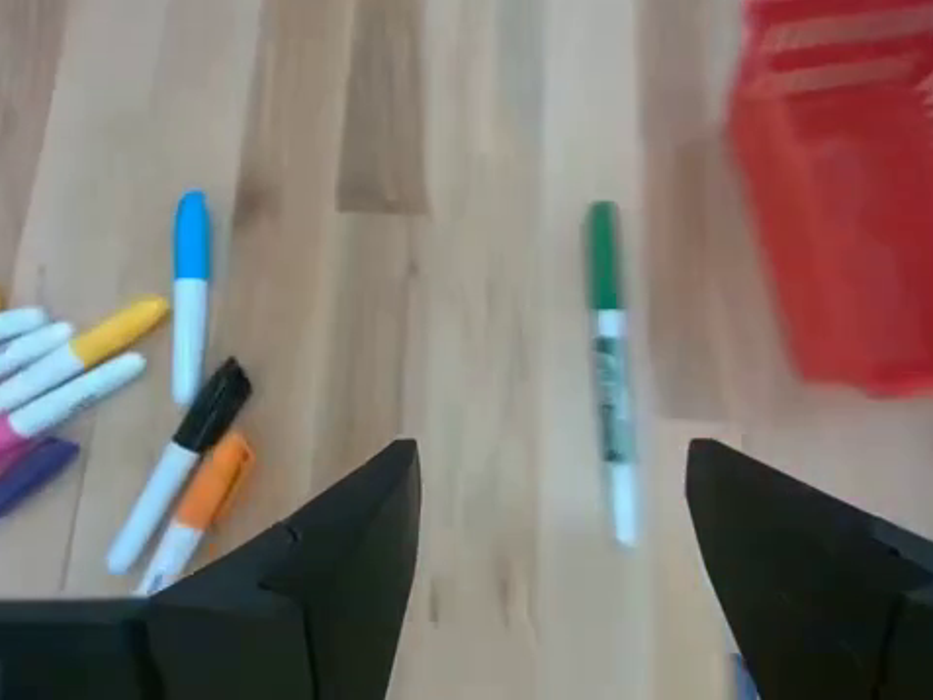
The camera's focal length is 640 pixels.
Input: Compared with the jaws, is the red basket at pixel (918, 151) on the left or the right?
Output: right
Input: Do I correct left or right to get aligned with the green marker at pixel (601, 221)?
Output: right
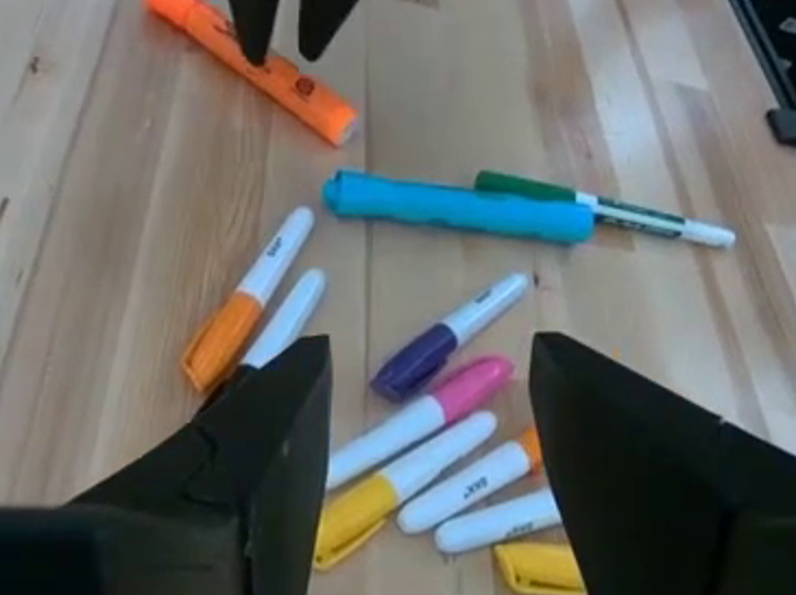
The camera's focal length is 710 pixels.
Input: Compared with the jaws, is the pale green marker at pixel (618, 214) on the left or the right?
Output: right
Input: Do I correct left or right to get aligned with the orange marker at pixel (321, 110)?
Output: left
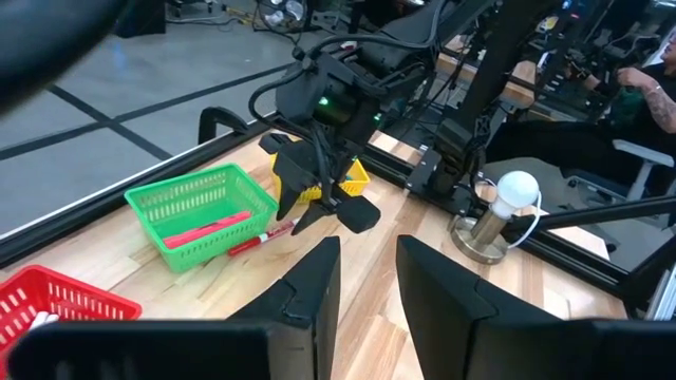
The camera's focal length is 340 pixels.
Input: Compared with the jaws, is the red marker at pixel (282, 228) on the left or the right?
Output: left
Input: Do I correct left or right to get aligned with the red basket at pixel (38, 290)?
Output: left
